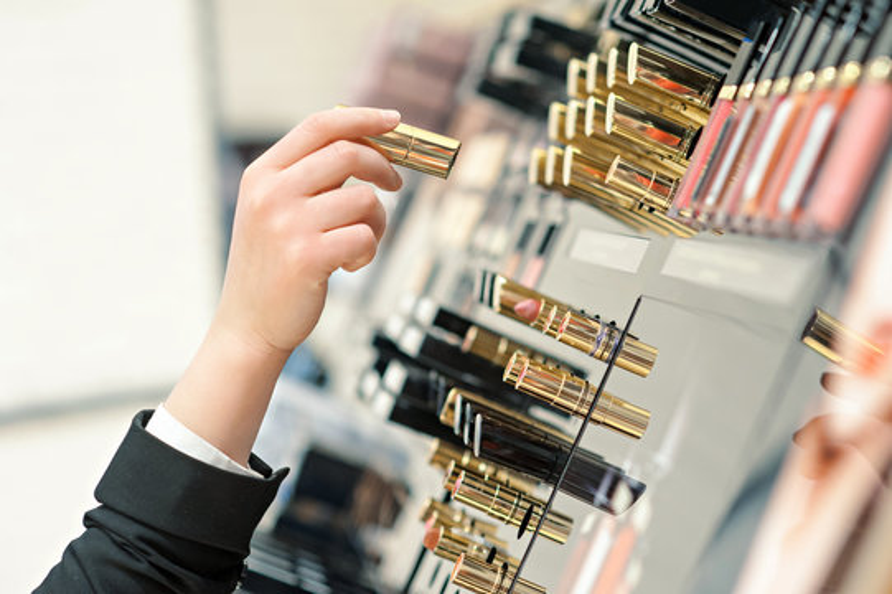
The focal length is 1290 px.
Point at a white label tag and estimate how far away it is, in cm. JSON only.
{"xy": [741, 269], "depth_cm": 63.7}
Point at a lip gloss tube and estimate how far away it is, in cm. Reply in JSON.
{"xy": [734, 134], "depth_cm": 63.3}
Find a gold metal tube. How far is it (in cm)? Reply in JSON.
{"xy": [579, 329], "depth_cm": 70.2}
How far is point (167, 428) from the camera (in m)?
0.723
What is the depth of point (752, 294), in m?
0.623
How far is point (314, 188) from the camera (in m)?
0.690
